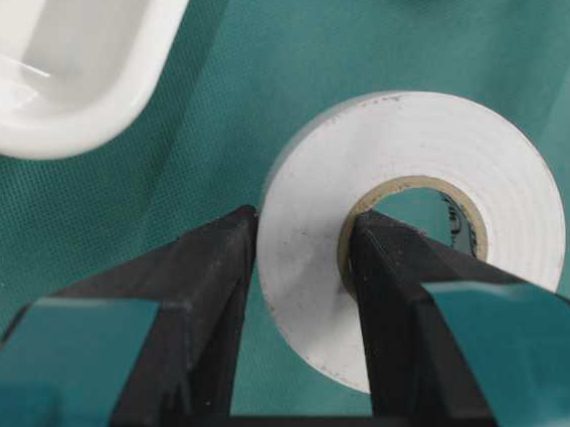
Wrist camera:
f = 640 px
> The point at (492,49) closer than 10 cm to the lens? (Y/N)
N
> The point at (486,338) closer than 5 cm to the lens? (Y/N)
N
> The point at (168,237) closer than 10 cm to the lens? (Y/N)
N
> The point at (77,30) closer than 10 cm to the lens? (Y/N)
N
> The point at (124,112) closer than 30 cm to the lens? (Y/N)
Y
> The point at (424,10) closer than 60 cm to the lens? (Y/N)
Y
